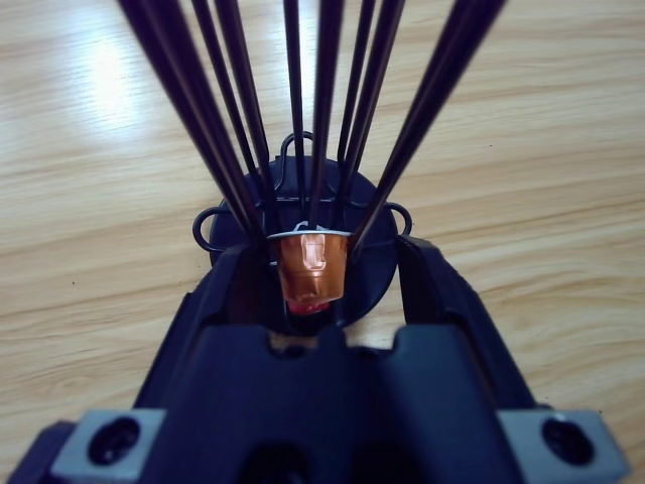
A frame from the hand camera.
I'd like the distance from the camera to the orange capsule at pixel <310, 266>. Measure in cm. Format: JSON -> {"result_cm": 10.8}
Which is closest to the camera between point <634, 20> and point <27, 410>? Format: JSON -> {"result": "point <27, 410>"}
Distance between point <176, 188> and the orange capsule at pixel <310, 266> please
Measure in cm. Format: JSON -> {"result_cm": 12.4}
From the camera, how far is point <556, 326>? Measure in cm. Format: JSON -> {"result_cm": 17.9}
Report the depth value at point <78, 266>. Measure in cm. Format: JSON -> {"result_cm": 16.7}
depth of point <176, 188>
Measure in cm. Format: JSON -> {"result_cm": 18.3}
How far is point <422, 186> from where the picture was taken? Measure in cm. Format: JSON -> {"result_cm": 19.6}
